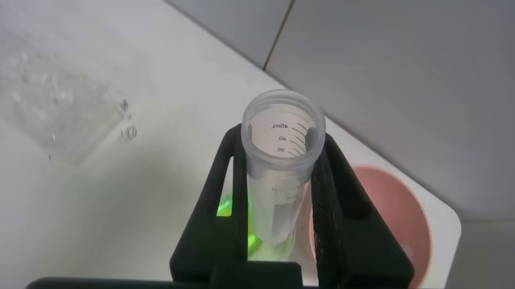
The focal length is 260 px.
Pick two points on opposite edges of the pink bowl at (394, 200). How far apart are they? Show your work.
True size: about 12.1 cm
Edge pixels: (378, 169), (427, 270)
Size in the image = sqrt((427 - 378)^2 + (270 - 169)^2) = 112 px
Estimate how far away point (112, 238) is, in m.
0.294
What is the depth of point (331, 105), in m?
0.377
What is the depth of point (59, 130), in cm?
31.4
